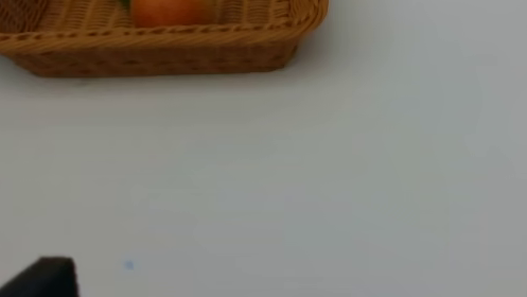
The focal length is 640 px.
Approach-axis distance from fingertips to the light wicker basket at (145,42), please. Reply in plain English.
Looks like 37.7 cm.
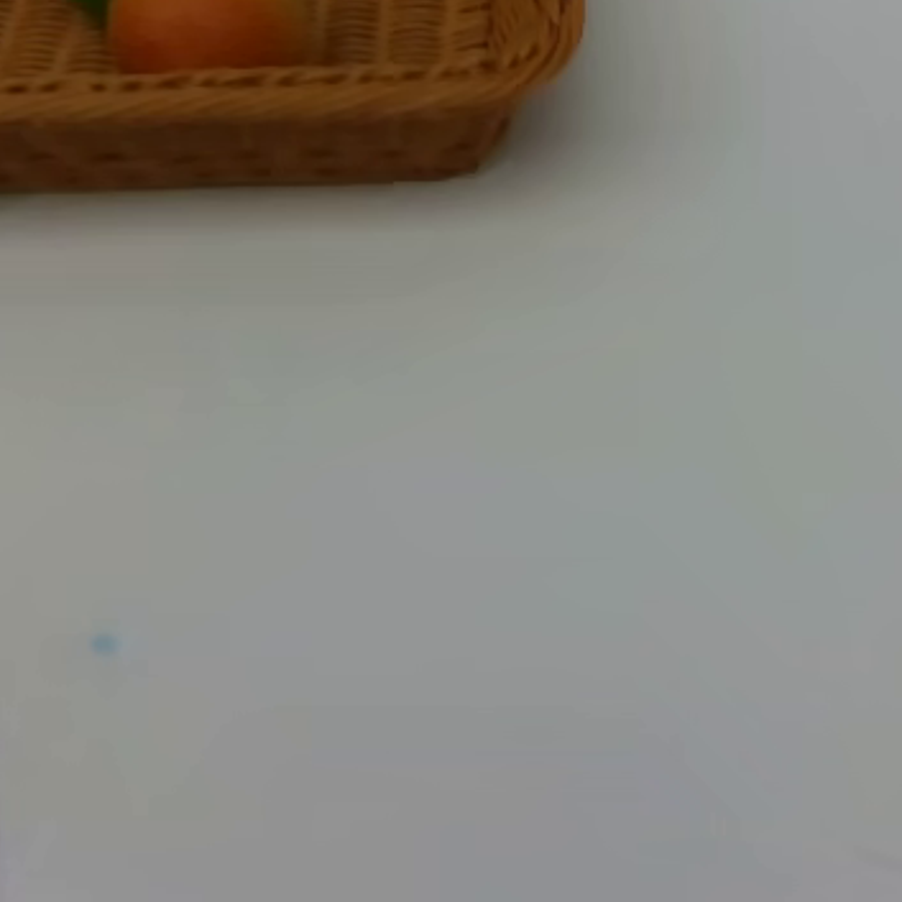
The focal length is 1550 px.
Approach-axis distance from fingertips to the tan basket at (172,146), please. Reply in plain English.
Looks like 40.5 cm.
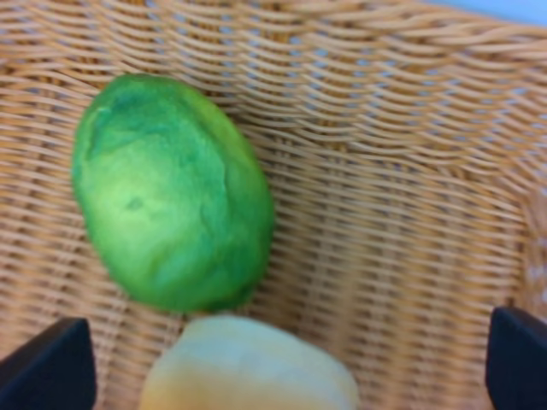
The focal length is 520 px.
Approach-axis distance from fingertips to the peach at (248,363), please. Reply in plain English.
Looks like 2.7 cm.
